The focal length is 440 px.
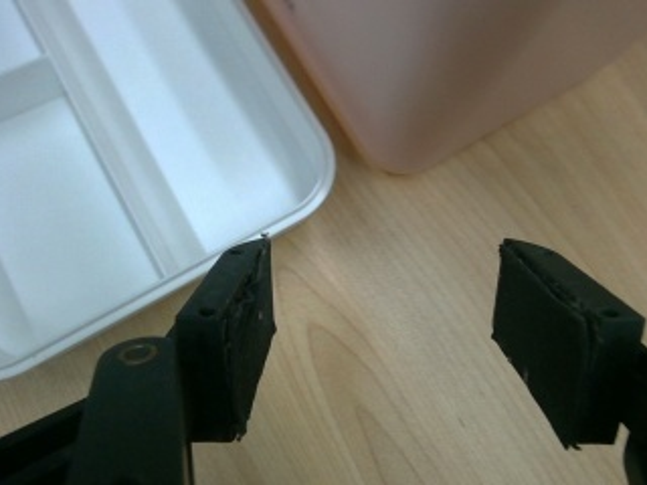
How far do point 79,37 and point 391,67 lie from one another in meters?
0.157

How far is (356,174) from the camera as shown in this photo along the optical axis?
0.202m

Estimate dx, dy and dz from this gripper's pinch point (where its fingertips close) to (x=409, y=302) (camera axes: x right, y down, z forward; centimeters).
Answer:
(2.3, 2.0, 7.8)

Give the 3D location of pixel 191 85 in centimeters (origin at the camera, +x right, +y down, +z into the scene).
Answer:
(-6.1, -7.3, 20.6)

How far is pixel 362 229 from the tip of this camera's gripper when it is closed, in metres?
0.085

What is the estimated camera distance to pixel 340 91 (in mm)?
181

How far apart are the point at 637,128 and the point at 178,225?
0.230 metres

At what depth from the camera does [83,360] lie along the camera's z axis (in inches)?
7.05

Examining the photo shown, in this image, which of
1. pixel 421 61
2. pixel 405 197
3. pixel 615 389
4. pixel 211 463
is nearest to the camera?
pixel 615 389

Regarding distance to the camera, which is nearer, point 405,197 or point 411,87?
point 411,87

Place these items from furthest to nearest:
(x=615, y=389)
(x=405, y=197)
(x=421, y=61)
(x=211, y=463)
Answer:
(x=405, y=197)
(x=211, y=463)
(x=421, y=61)
(x=615, y=389)

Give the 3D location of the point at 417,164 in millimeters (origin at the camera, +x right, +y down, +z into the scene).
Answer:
(42, -34, 192)

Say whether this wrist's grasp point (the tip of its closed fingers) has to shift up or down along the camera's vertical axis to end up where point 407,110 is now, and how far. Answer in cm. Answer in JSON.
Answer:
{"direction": "up", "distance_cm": 5.3}

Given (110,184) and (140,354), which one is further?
(110,184)

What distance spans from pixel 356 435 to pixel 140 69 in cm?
18.8

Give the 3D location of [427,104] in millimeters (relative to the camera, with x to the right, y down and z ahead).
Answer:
(35, -47, 146)

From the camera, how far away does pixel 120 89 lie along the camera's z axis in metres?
0.204

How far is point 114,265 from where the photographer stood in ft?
0.611

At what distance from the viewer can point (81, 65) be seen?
20.6 cm

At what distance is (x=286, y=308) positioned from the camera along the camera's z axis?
7.33 inches

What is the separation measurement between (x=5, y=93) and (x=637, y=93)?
0.302 meters

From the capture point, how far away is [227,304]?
74mm

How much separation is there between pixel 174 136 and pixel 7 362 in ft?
0.361

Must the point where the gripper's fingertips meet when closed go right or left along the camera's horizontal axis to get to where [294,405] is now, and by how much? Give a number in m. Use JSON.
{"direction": "left", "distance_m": 0.026}

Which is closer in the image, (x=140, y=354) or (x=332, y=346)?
(x=140, y=354)

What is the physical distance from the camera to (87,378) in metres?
0.178

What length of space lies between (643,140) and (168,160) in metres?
0.233
